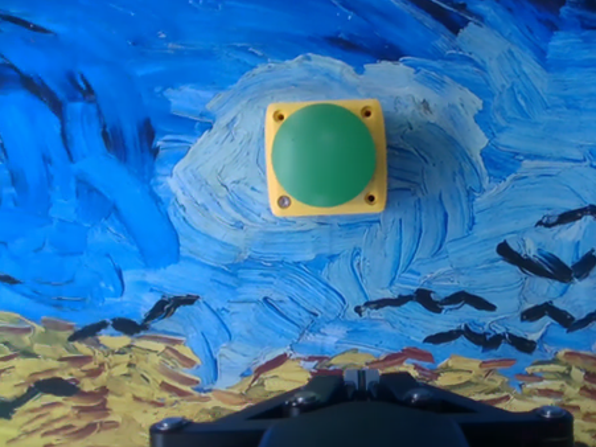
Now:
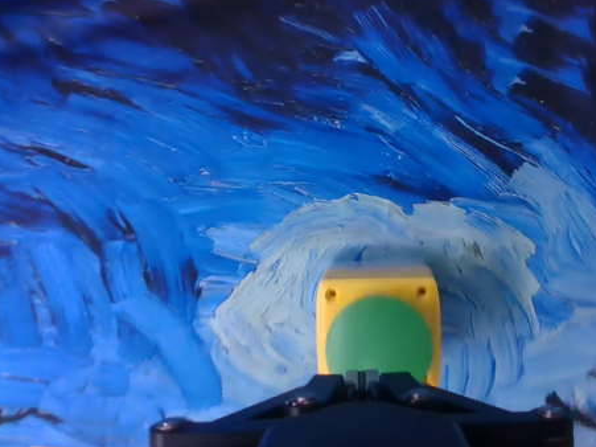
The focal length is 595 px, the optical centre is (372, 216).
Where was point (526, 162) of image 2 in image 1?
[471, 21]
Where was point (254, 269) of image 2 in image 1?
[210, 127]
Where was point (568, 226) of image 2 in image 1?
[513, 82]
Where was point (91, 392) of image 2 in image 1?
[49, 252]
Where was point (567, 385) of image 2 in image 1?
[517, 235]
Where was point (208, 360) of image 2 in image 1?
[165, 218]
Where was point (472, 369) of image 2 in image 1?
[425, 223]
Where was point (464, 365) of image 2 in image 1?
[417, 219]
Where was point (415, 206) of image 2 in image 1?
[366, 66]
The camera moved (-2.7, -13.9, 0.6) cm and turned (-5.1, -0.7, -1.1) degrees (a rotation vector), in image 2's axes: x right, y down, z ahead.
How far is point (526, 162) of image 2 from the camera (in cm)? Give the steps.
Same point in image 1: (471, 21)
Lens distortion: small
Without the rotation = (471, 21) rotated by (5.1, 0.7, 1.1) degrees = (486, -38)
Shift in y = -38 − 162 = -200 px
Pixels from centre = -38 − 216 = -254 px
Depth = (focal length × move down − pixels from centre × move ahead) ÷ shift = (595 × (-13.9) − (-254) × 0.6) ÷ (-200) = (-8270.5 − (-152.4)) ÷ (-200) = -8118.1 ÷ (-200) = 40.6 cm
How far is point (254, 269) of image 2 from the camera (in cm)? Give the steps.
Same point in image 1: (210, 127)
Lens distortion: small
Without the rotation = (210, 127) rotated by (5.1, 0.7, 1.1) degrees = (217, 69)
Shift in y = 69 − 269 = -200 px
Pixels from centre = 69 − 216 = -147 px
Depth = (focal length × move down − pixels from centre × move ahead) ÷ shift = (595 × (-13.9) − (-147) × 0.6) ÷ (-200) = (-8270.5 − (-88.2)) ÷ (-200) = -8182.3 ÷ (-200) = 40.9 cm
